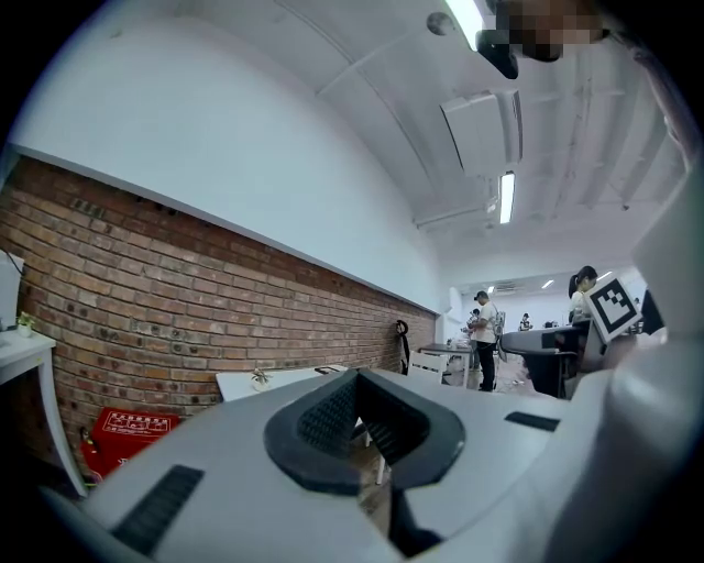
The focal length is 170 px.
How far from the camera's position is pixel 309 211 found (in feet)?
3.149

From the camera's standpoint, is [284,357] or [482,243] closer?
[284,357]

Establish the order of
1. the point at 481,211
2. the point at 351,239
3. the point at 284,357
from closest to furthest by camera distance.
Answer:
the point at 284,357 < the point at 351,239 < the point at 481,211

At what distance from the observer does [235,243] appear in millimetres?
741

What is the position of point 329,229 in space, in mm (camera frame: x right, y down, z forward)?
(-162, -367, 1078)

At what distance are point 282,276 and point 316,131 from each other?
47.60 inches

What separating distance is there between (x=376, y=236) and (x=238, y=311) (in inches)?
51.00

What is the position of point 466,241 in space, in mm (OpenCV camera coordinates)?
(2668, -1000, 3404)

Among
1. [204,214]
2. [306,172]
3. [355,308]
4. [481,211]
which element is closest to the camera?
[204,214]

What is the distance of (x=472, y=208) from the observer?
205.7cm

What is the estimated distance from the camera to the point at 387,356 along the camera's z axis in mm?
1731

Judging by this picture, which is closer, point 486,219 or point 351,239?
point 351,239

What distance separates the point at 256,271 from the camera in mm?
820

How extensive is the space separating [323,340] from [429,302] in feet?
7.264

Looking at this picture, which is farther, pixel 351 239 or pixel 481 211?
pixel 481 211

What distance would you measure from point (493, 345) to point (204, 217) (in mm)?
3640

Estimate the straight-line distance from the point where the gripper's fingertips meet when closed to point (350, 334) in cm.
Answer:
126.9

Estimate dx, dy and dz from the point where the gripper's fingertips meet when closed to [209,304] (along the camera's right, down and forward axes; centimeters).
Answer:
(-67.0, 4.0, 51.0)

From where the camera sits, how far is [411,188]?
233.4 centimetres

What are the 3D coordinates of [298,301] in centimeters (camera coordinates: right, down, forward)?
(-34.2, 11.4, 100.1)

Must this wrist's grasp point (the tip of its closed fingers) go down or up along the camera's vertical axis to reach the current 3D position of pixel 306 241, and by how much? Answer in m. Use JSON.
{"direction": "up", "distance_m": 0.299}

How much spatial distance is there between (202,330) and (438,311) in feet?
11.854

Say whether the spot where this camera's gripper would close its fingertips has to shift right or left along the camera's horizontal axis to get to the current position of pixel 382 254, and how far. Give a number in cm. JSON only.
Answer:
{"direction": "right", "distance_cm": 27.4}

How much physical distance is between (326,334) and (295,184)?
100.9 cm

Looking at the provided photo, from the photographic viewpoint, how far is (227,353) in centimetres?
64.5

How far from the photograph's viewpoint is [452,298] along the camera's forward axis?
3782mm

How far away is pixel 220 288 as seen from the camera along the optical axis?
0.667 metres
